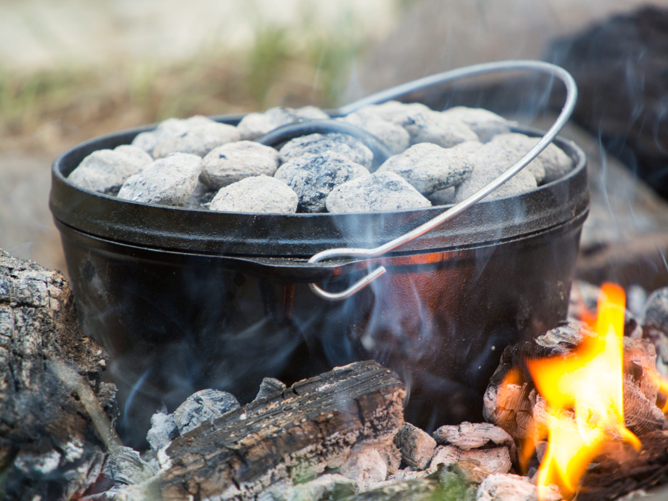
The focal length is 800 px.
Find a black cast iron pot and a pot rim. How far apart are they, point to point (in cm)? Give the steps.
Black cast iron pot: pixel (270, 309), depth: about 42.1 cm
Pot rim: pixel (305, 227), depth: about 41.5 cm
Offset in the image plane: about 4.7 cm
Depth offset = 42.1 - 41.5 = 0.6 cm
Straight-line distance = sqrt(offset in the image plane^2 + depth offset^2) = sqrt(4.7^2 + 0.6^2) = 4.7 cm
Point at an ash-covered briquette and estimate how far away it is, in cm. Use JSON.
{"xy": [375, 194], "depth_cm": 43.9}
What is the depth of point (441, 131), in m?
0.535
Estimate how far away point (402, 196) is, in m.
0.439
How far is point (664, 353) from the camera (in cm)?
55.9
